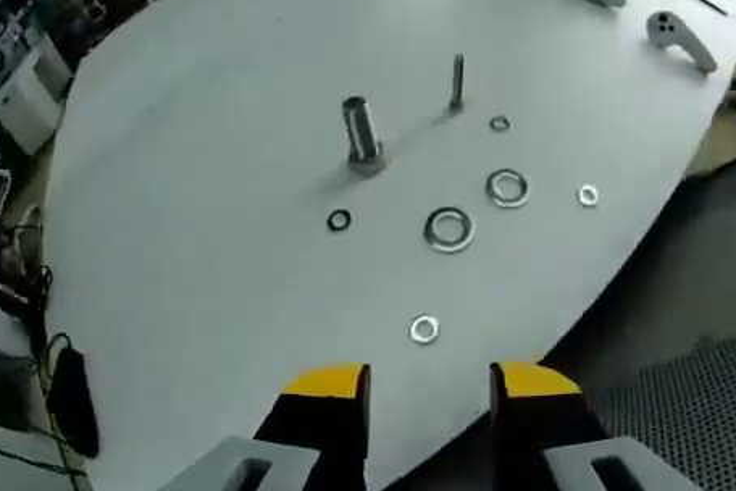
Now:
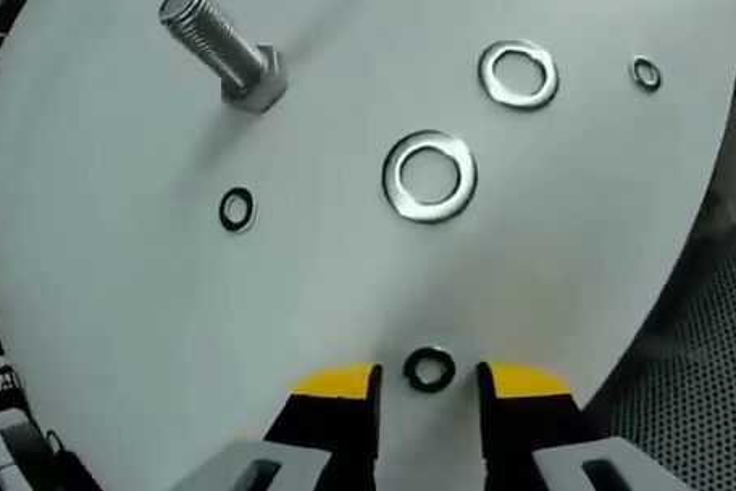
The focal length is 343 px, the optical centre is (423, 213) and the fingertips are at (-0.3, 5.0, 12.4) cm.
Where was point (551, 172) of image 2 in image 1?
[515, 241]
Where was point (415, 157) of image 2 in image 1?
[445, 219]
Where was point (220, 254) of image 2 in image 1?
[321, 244]
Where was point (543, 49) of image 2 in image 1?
[526, 177]
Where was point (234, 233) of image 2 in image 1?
[335, 232]
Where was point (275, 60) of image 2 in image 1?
[383, 151]
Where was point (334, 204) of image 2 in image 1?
[396, 232]
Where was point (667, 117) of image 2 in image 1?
[596, 223]
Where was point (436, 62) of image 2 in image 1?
[467, 174]
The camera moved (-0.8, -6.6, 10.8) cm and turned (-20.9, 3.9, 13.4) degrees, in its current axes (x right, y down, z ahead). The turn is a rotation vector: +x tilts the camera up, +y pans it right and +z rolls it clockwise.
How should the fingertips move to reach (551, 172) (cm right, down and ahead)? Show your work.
Match in image 1: (515, 241)
Lens distortion: small
Corrected for the turn = (515, 241) rotated by (20.9, -3.9, -13.4) degrees = (483, 94)
Parallax in y = 94 - 172 = -78 px
Pixels from centre = 94 - 213 = -119 px
Depth = (focal length × move down - pixels from centre × move ahead) / parallax = (343 × (-6.6) - (-119) × 10.8) / (-78) = (-2263.8 - (-1285.2)) / (-78) = -978.6 / (-78) = 12.5 cm
Right of the camera ≈ 4.9 cm
Down from the camera ≈ -1.6 cm
From the fingertips = (right, down, depth) - fingertips = (4.9, -1.6, 12.5) - (-0.3, 5.0, 12.4) = (5.2, -6.6, 0.1) cm
Between the fingers? no
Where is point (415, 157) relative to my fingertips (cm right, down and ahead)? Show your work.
Match in image 1: (445, 219)
Lens distortion: small
Corrected for the turn = (445, 219) rotated by (20.9, -3.9, -13.4) degrees = (408, 87)
Parallax in y = 87 - 157 = -70 px
Pixels from centre = 87 - 213 = -126 px
Depth = (focal length × move down - pixels from centre × move ahead) / parallax = (343 × (-6.6) - (-126) × 10.8) / (-70) = (-2263.8 - (-1360.8)) / (-70) = -903 / (-70) = 12.9 cm
Right of the camera = (x - centre x) × depth / focal length = (415 - 423) × 12.9 / 343 = -0.3 cm
Down from the camera = (y - centre y) × depth / focal length = (157 - 213) × 12.9 / 343 = -2.1 cm
From the fingertips = (right, down, depth) - fingertips = (-0.3, -2.1, 12.9) - (-0.3, 5.0, 12.4) = (0.0, -7.1, 0.5) cm
Between the fingers? no
